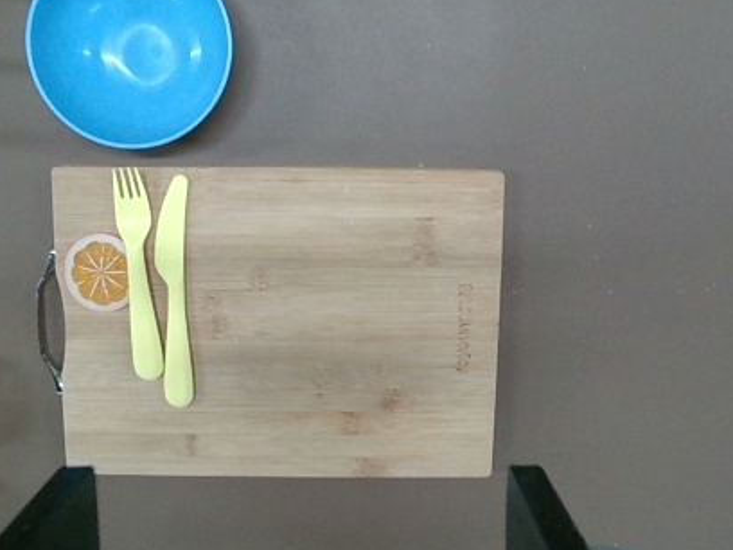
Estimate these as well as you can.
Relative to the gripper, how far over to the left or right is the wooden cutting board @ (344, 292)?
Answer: 0.7 cm to the right.
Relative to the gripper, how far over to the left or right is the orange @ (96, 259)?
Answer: 17.2 cm to the left.
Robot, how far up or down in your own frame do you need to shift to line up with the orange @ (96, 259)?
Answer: 0.2 cm up.
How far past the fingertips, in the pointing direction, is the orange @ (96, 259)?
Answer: 34.2 cm.
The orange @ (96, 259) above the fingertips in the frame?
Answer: Yep.
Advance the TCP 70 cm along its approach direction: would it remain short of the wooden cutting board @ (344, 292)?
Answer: Nope.
